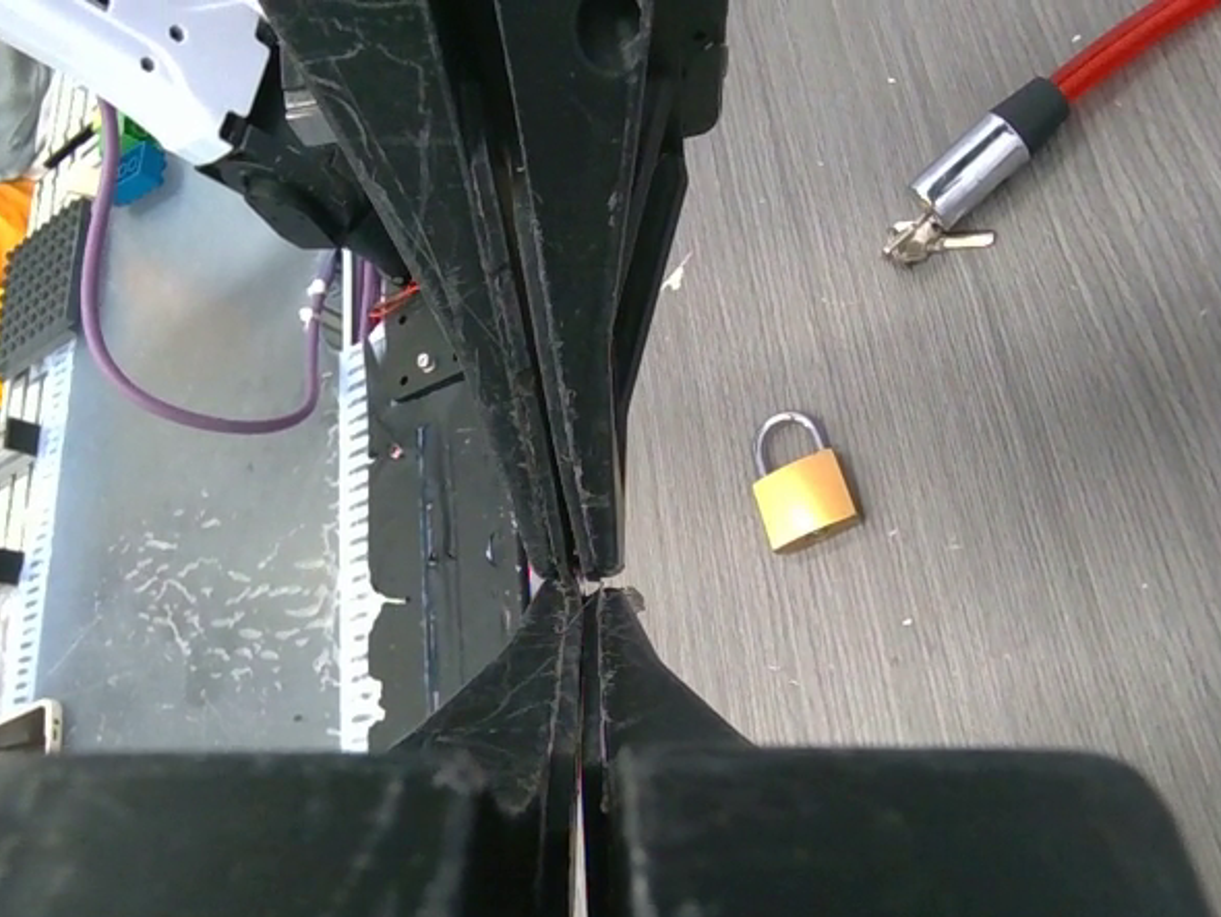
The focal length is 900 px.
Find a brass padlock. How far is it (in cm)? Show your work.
Pixel: (808, 508)
Edge pixels: (753, 494), (838, 462)
Span in the image = √((838 - 753)² + (494 - 462)²) = 91 px
True span ≈ 3.6 cm
Distance from the camera = focal length × true span / span in the image = 900 × 3.6 / 91 = 35.6 cm
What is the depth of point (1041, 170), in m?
0.35
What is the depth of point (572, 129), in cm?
10.7
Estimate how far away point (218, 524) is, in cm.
58.5
